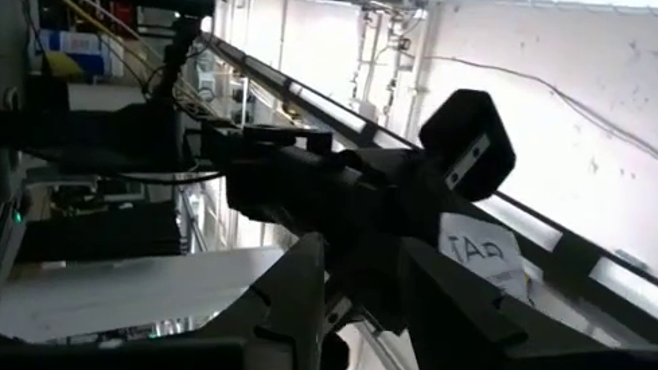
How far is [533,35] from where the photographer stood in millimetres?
2368

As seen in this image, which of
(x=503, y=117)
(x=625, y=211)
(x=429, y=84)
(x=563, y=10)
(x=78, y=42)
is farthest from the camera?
(x=429, y=84)

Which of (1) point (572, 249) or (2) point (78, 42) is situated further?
(1) point (572, 249)

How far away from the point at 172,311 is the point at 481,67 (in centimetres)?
320.2

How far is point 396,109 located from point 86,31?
2.40m

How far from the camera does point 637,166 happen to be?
195.9 cm

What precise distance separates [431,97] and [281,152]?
2931mm

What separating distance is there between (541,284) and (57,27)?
5.251 feet

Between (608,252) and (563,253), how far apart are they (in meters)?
0.13

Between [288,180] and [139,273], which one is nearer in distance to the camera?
[288,180]

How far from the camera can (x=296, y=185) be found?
0.27 meters

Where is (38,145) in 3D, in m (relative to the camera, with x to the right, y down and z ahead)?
(-0.337, -0.045, 0.500)

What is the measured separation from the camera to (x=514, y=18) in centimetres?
247.3

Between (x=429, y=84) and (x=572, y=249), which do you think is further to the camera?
(x=429, y=84)

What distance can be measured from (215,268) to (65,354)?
14.457 feet

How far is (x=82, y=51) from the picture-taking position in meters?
1.10

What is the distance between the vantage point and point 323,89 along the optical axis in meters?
3.90

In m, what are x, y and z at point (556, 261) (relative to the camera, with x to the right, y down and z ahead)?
(0.719, 0.242, 1.377)

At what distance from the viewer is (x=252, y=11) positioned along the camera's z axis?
518.1 cm

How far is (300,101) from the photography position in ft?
12.05

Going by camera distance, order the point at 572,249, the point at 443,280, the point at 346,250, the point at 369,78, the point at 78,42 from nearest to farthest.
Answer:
the point at 443,280, the point at 346,250, the point at 78,42, the point at 572,249, the point at 369,78

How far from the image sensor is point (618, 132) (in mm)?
2012

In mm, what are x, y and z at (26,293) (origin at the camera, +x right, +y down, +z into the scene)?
(-2571, 924, 3672)
